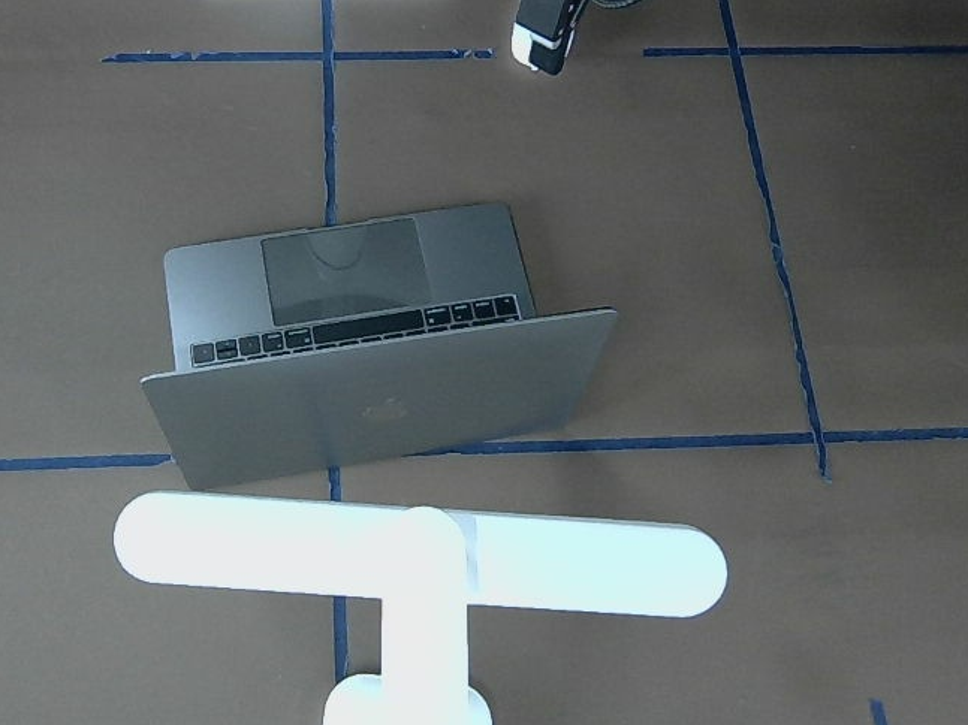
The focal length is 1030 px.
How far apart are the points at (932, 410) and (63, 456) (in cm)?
72.2
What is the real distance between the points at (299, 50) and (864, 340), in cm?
58.4
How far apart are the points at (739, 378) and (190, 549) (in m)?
0.568
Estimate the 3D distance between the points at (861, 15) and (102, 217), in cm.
77.9
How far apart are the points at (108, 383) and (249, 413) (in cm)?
21.5
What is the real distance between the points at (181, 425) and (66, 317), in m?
0.244
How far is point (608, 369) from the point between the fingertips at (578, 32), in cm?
31.1
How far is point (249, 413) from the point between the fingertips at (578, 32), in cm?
33.1
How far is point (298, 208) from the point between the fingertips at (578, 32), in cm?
33.7
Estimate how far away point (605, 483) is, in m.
0.837
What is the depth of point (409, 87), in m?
0.988
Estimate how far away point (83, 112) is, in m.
0.962
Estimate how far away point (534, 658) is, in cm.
77.8
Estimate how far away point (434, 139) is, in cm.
96.5
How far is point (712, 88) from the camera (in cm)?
100.8
